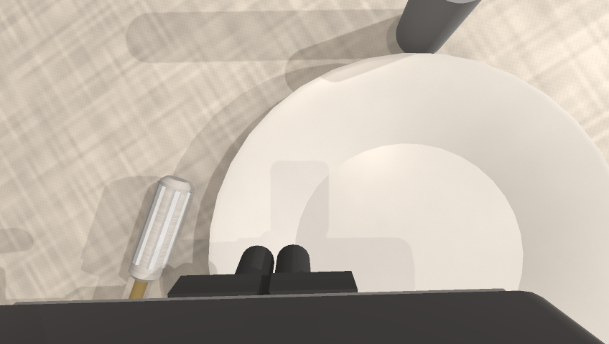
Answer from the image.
How far off are the gripper fingertips from the cylinder? (in centimetres)
Answer: About 12.5 cm
State whether the plate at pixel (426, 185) appears left or right of the gripper.
Answer: Right
Operator question: how far should I jog the arm left/right and up/down to center on the spot at pixel (563, 8)? (in centimetres)
Answer: Right by 15.7 cm, then up by 11.5 cm
Q: how far are the fingertips from the screwdriver? (in centimetres)
Answer: About 9.6 cm
Compute the distance from the fingertips to the spot at pixel (94, 175). (in centimetres)
Answer: About 15.3 cm
How far is the spot at pixel (602, 133) from my fingertips? (in centimetres)
Answer: About 19.5 cm
Would the hand remain short of the plate following a 3 cm forward move along its axis? Return a boolean.
Answer: True
